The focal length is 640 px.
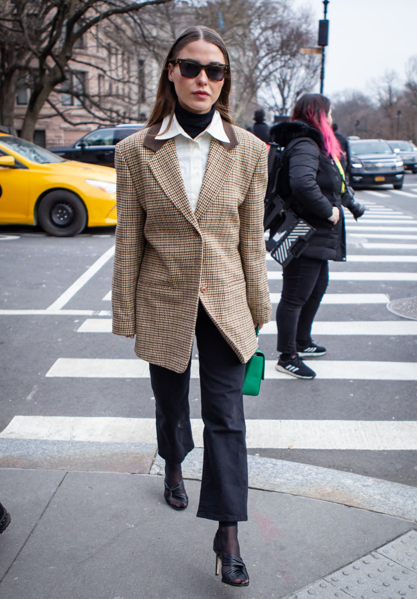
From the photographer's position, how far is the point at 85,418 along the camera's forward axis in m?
4.16

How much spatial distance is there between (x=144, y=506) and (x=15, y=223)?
27.9 ft

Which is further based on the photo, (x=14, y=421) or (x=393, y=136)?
(x=393, y=136)

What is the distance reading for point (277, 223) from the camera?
4.72m

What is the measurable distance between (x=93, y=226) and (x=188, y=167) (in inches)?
331

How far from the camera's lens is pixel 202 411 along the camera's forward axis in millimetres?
2604

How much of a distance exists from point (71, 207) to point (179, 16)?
22.0 m

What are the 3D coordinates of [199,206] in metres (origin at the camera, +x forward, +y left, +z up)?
(2.46, 0.03, 0.36)

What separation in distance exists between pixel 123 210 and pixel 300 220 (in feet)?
7.47

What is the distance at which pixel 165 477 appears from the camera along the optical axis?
3102 millimetres

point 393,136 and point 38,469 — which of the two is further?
point 393,136

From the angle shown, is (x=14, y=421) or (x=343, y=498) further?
(x=14, y=421)

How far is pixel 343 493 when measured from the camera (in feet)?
10.5

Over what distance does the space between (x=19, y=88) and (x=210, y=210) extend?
1299 inches

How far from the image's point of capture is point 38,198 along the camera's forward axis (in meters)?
10.5

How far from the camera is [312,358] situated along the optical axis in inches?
210

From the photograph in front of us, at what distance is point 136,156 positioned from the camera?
249cm

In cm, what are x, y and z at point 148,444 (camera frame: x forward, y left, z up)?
(365, 34, -82)

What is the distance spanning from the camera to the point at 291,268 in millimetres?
4723

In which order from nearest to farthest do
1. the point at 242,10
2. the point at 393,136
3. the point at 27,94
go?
1. the point at 242,10
2. the point at 27,94
3. the point at 393,136

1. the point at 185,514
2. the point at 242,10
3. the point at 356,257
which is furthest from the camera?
the point at 242,10

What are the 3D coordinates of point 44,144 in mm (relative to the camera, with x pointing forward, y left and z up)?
(47344, 12048, 11381)

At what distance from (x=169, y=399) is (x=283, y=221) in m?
2.23
